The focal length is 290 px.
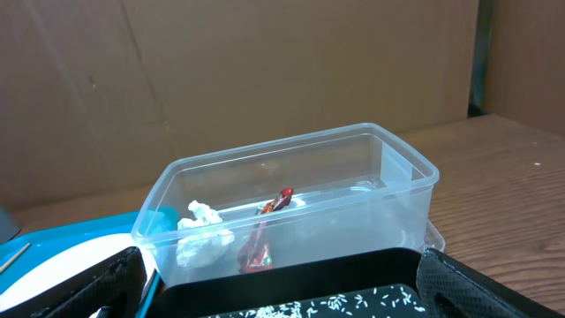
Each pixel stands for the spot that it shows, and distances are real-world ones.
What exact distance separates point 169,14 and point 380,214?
18.80 inches

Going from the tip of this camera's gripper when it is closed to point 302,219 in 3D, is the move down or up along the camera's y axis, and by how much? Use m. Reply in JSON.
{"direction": "down", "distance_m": 0.024}

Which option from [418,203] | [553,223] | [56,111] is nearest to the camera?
[418,203]

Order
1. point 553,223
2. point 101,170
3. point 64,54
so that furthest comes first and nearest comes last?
point 101,170 → point 64,54 → point 553,223

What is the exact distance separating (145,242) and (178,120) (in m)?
0.36

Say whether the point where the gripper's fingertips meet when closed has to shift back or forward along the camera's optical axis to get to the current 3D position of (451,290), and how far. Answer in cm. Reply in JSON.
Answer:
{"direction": "back", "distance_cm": 1.9}

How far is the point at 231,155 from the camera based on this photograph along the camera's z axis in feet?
1.40

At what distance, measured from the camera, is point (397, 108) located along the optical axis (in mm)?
627

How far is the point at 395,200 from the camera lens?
0.918 feet

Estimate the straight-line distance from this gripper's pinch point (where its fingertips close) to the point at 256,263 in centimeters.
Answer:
21.0

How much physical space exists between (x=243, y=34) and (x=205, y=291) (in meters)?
0.43

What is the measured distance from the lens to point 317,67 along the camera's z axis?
0.57m

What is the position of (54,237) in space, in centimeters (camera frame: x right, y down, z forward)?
(-37.6, 13.2, 47.3)

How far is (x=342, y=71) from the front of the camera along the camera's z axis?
1.903 feet

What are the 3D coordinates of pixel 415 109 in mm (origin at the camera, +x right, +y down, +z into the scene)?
(301, -108, 634)

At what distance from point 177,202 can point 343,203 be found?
0.788 ft

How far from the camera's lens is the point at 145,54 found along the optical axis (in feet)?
1.71

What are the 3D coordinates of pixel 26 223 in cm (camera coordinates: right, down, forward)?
(-49.3, 12.8, 55.1)

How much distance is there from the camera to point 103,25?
1.619 feet

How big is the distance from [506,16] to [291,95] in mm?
457

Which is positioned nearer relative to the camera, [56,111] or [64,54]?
[64,54]

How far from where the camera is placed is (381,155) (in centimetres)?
41.0

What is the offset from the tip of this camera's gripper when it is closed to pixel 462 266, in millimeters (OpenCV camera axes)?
(50, -5, -18)

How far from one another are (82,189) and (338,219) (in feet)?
1.94

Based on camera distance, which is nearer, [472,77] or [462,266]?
[462,266]

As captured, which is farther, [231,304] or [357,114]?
[357,114]

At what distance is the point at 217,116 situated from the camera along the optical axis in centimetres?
58.5
